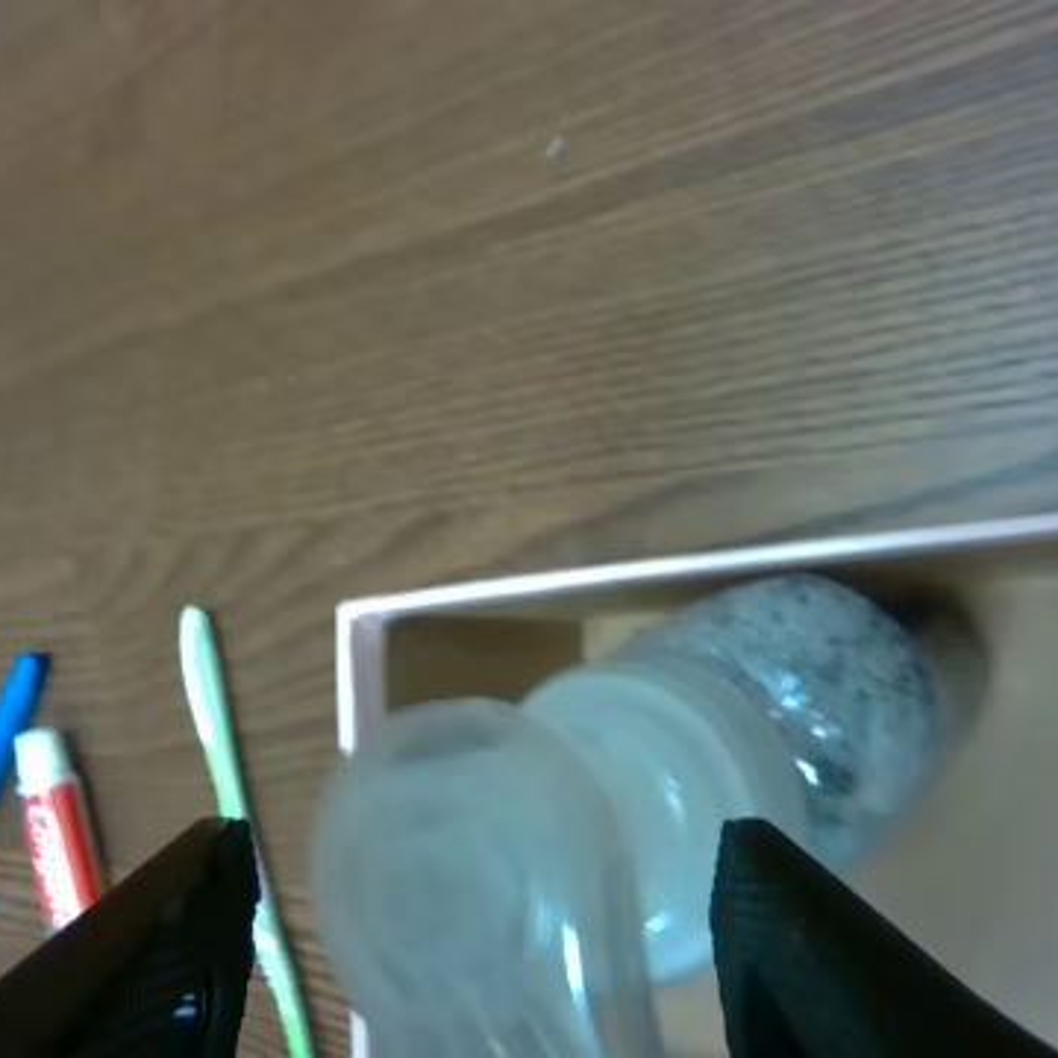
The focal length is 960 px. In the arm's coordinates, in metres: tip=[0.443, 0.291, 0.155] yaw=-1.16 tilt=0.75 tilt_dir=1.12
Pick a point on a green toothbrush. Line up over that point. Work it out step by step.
Green toothbrush: at (204, 686)
Spot straight below the gripper: (482, 868)
Gap right in the picture ≈ -0.207 m
Gap up in the picture ≈ 0.006 m
Picture right, in the arm's axes = (cos(yaw), sin(yaw)) = (cos(-1.16), sin(-1.16)) = (0.399, -0.917)
Picture up, in the arm's axes = (-sin(yaw), cos(yaw)) = (0.917, 0.399)
Move = gap right * picture right + gap up * picture up = -0.207 * (0.399, -0.917) + 0.006 * (0.917, 0.399) = (-0.077, 0.192) m
Goal = tip + move = (0.443, 0.291) + (-0.077, 0.192) = (0.366, 0.483) m
Distance to move = sqrt((-0.077)^2 + 0.192^2) = 0.207 m
Lined up before the move (within 0.02 m)? 0.207 >= 0.02, so no
